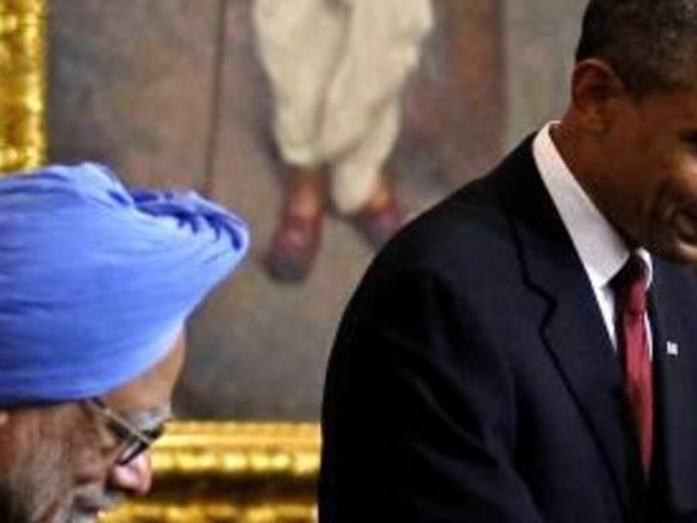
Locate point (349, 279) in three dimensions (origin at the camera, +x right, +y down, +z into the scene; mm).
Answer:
(3, 33, 8077)

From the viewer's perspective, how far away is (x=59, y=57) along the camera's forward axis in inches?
305

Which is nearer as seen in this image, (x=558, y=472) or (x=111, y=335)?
(x=111, y=335)

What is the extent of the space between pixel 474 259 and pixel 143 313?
0.84 meters

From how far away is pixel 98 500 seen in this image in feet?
13.7

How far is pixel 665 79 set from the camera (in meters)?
4.89

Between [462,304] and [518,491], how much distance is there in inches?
9.0

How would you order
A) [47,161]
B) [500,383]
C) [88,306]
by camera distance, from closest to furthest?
[88,306]
[500,383]
[47,161]

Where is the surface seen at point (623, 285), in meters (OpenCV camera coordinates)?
(0.31, 0.03, 5.05)

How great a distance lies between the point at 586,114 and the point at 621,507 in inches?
17.1

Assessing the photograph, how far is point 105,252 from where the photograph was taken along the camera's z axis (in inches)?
158

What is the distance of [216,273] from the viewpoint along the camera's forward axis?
4176 millimetres

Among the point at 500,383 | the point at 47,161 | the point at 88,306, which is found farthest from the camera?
the point at 47,161

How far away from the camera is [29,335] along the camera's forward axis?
398 cm

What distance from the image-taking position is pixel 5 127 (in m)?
7.66

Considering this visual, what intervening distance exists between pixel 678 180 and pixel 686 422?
0.33m

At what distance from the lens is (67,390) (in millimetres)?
4057

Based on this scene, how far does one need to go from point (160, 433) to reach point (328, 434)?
67 cm

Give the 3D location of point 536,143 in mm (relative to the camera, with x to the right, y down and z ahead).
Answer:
(210, -131, 5021)

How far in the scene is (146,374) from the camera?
416 cm

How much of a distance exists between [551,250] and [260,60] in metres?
3.05

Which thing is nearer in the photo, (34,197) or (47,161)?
(34,197)
